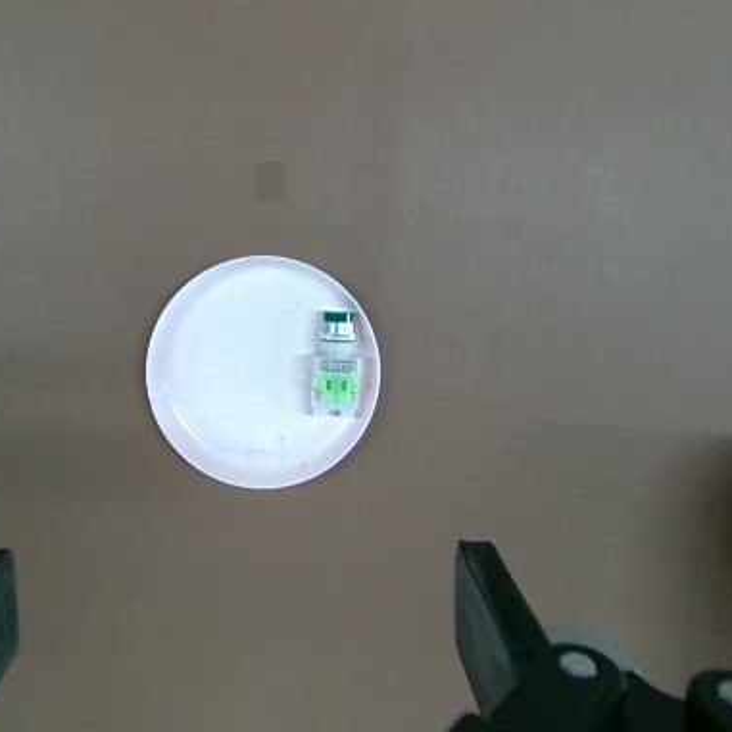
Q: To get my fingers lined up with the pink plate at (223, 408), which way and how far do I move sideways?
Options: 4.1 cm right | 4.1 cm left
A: 4.1 cm left
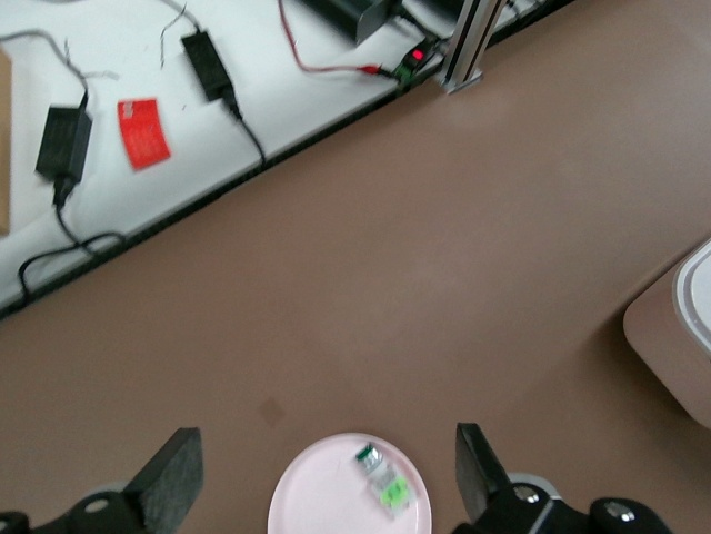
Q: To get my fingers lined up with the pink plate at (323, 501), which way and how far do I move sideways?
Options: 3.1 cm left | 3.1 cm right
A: 3.1 cm left
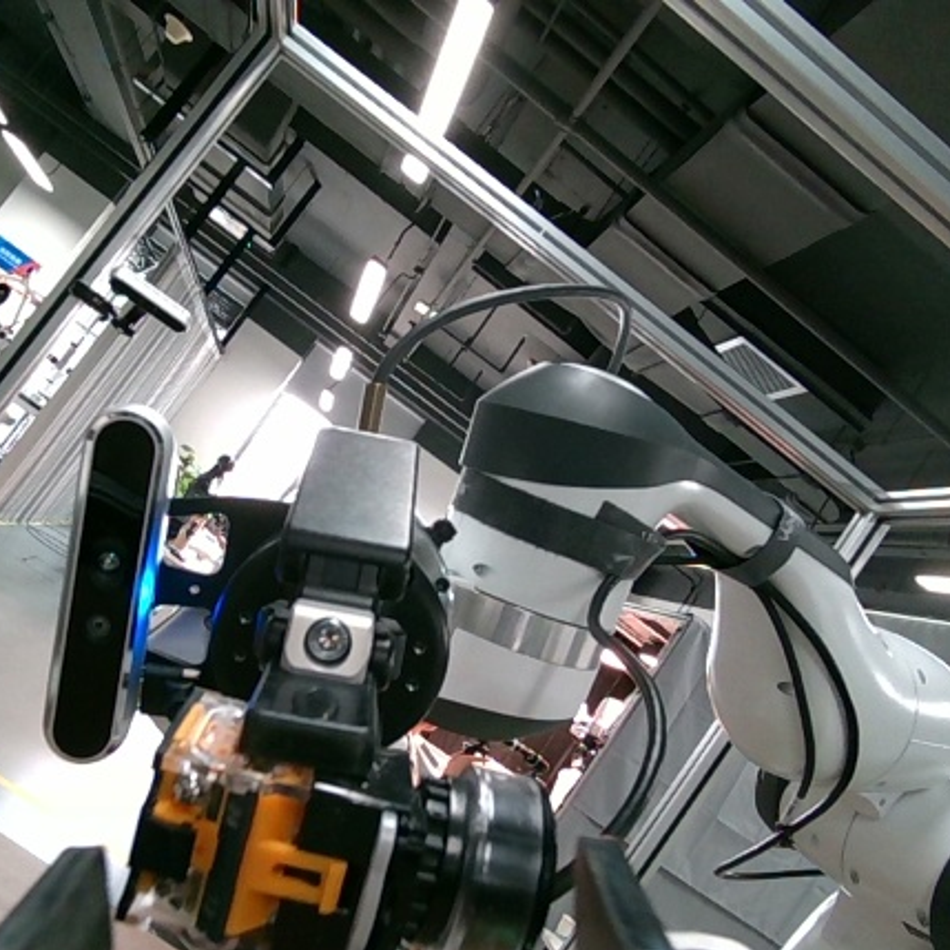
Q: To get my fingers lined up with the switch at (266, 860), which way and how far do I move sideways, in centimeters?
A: 1.2 cm left
